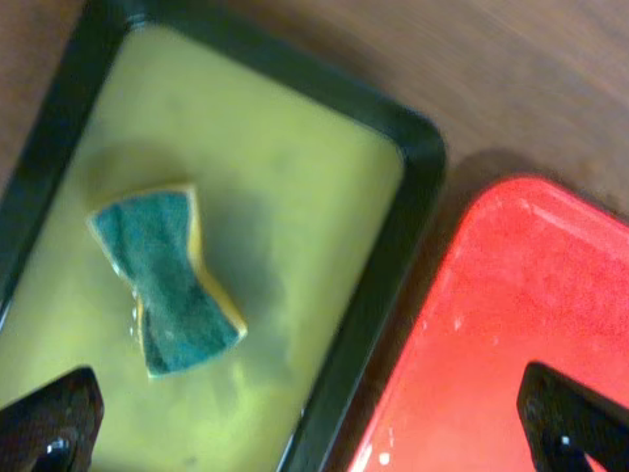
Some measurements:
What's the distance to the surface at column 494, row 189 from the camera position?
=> Around 0.267 m.
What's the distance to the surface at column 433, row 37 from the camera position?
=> Around 0.263 m.
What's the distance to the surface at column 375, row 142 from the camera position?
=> Around 0.256 m.
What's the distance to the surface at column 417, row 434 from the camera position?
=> Around 0.278 m.
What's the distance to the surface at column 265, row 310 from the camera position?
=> Around 0.249 m.
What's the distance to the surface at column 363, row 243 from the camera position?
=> Around 0.260 m.
